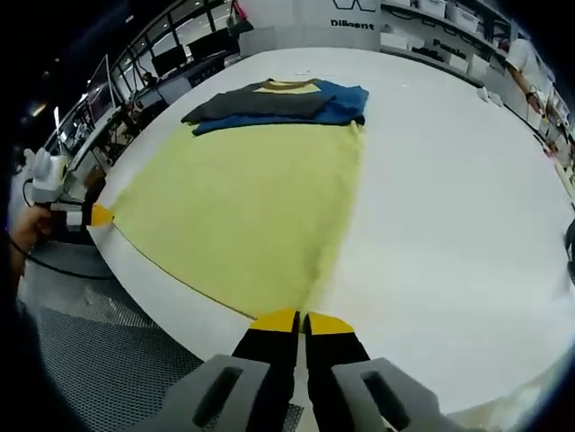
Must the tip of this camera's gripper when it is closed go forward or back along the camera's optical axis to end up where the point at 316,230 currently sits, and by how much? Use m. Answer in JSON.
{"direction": "forward", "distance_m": 0.030}

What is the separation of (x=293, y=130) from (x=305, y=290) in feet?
0.649

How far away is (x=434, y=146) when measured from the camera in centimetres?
19.7

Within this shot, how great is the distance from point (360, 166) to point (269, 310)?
0.542ft

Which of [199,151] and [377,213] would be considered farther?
[199,151]

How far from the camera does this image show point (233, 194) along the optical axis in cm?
18.9

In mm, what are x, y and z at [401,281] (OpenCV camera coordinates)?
(82, 44, 129)

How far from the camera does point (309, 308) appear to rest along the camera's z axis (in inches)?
5.09

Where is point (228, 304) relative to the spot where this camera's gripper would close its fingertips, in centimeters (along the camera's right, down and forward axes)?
(-6.7, 0.9, 0.9)

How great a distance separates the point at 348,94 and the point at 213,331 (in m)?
0.374

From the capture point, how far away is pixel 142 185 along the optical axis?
237 mm

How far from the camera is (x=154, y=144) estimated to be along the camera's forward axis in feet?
1.028

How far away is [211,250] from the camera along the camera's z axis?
16.2cm

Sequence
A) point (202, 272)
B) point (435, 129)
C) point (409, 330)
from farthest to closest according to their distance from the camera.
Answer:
1. point (435, 129)
2. point (202, 272)
3. point (409, 330)

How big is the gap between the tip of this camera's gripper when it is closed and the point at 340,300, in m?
0.020

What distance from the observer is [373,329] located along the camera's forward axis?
4.53 inches

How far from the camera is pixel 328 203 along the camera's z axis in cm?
16.9

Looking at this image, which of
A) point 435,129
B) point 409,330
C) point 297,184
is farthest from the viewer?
point 435,129

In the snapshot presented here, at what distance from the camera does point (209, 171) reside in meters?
0.215

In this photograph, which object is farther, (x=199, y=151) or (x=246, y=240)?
(x=199, y=151)

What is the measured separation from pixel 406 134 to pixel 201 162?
289 mm

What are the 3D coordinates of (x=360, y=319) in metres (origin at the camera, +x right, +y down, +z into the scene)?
(0.046, 0.069, 0.120)

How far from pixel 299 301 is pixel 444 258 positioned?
13.2 cm

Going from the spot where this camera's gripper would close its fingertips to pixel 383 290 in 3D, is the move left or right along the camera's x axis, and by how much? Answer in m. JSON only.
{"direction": "right", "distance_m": 0.054}

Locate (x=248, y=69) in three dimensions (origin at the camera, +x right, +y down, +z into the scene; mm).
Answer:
(-178, -564, 497)

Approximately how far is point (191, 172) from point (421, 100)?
0.455 m

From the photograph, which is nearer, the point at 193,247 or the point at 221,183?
the point at 193,247
